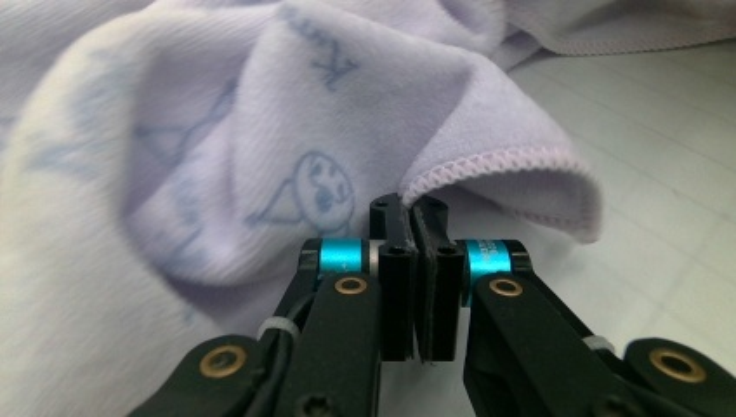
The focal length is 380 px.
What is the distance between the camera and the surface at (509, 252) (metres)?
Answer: 0.084m
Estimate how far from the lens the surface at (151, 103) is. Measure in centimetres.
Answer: 9.7cm
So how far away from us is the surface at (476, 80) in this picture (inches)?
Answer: 4.8in
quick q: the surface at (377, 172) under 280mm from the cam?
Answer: yep
